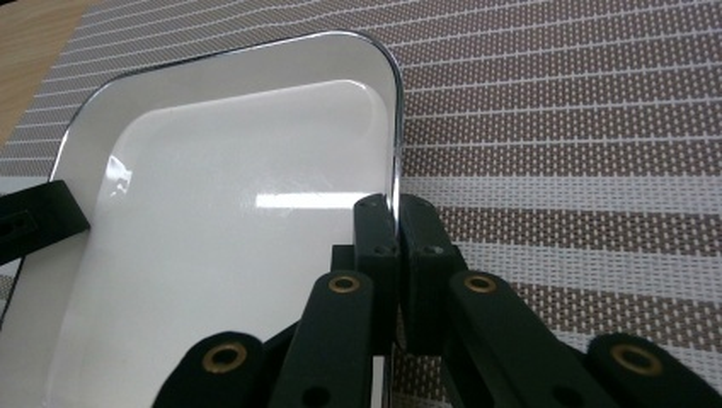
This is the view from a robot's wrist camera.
Query: Compute the depth of the surface at (169, 320) in camera coordinates.
Result: 14 centimetres.
Query: Which one's nearer, the surface at (155, 255) or the surface at (637, 62)?
Result: The surface at (637, 62).
Query: Range to the surface at (687, 43)?
Result: 12 centimetres.
Query: Depth of the surface at (472, 148) from the viewer?
Result: 13 centimetres.
Query: How far into the scene is the surface at (641, 145), counting from the camera?
Result: 11 centimetres.
Query: Give me the range from the camera to the surface at (72, 148).
Result: 17 centimetres.
